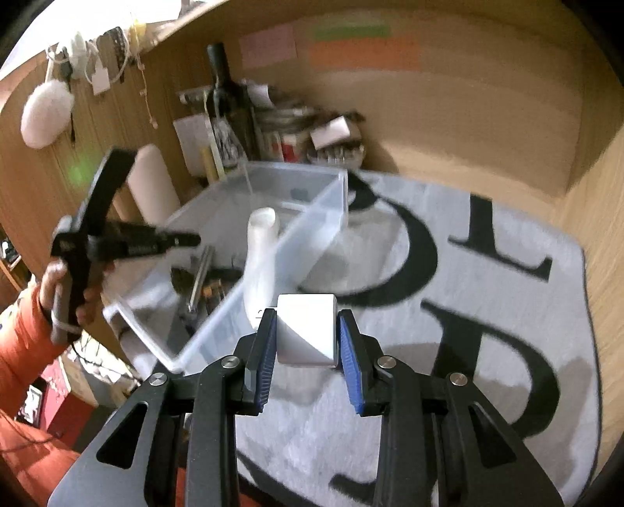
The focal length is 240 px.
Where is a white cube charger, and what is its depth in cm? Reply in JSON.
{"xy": [306, 330], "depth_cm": 11.0}
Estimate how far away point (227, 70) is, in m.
0.28
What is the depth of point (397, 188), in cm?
36.0
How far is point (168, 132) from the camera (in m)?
0.40
